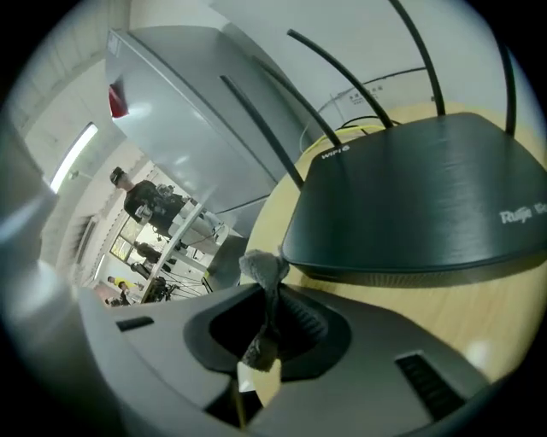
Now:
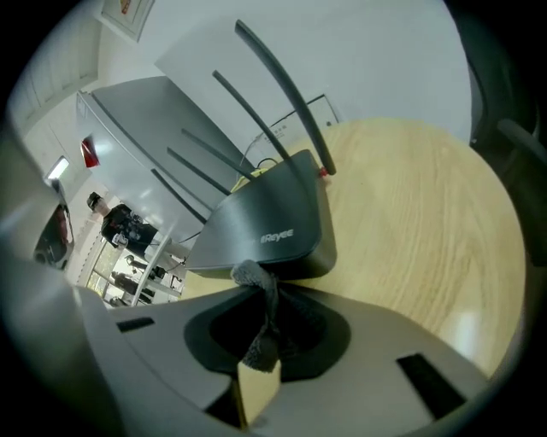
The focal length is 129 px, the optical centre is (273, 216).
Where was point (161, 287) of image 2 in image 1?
[184, 258]
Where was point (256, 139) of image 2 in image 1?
[338, 97]
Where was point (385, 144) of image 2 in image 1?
out of view
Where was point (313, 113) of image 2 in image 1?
[417, 82]
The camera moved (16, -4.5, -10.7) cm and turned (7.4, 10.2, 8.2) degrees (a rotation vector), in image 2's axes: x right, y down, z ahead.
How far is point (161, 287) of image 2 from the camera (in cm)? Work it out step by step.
Same point in image 1: (184, 258)
Lens distortion: too large to triangulate
Estimated depth ~ 79.3 cm
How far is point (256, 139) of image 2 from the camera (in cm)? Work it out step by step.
Same point in image 1: (338, 97)
Lens distortion: too large to triangulate
Estimated depth ~ 47.7 cm
